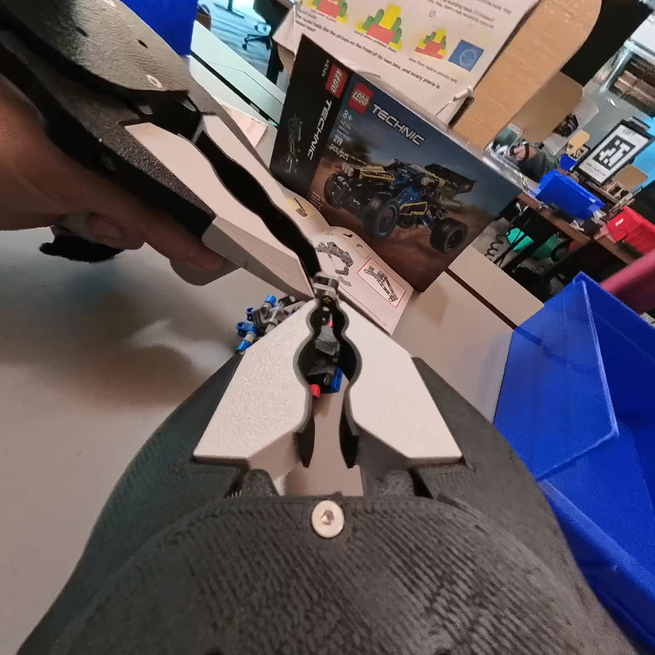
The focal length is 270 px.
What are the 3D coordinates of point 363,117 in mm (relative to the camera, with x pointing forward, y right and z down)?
(274, 36, -209)

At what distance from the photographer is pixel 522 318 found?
0.434m

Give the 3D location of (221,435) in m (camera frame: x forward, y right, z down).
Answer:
(0.068, -0.026, 0.027)

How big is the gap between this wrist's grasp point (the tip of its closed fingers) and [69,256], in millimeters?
157

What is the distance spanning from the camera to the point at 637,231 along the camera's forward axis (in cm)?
115.6

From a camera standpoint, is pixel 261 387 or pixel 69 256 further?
pixel 69 256

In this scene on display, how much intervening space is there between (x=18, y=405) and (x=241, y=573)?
0.529 feet

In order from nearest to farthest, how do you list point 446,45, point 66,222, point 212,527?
point 212,527 < point 66,222 < point 446,45

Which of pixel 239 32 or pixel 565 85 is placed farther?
pixel 239 32

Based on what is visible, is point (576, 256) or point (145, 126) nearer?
point (145, 126)

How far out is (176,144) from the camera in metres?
0.113

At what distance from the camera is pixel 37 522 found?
0.113 meters

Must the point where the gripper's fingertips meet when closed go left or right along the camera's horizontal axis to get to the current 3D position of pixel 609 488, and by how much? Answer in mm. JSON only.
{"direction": "right", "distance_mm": 281}

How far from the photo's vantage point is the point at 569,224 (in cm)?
121.4

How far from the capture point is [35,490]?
11.8cm

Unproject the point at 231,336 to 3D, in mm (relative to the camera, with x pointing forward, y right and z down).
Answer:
(202, -71, 6)

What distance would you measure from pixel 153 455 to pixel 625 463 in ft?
1.527

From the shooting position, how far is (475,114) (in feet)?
1.063

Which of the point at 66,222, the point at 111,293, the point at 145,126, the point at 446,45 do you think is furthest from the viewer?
the point at 446,45

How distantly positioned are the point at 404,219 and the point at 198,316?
238 mm

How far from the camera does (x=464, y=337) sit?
0.333 m

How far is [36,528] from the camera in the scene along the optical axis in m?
0.112

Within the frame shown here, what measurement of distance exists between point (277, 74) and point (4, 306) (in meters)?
2.728

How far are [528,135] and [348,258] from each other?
1.531 metres

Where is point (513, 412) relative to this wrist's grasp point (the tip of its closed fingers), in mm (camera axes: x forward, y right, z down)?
(91, 165, 90)

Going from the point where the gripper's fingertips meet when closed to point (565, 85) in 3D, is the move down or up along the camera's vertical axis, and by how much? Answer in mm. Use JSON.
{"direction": "up", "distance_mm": 951}

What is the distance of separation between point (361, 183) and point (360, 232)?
0.178 ft
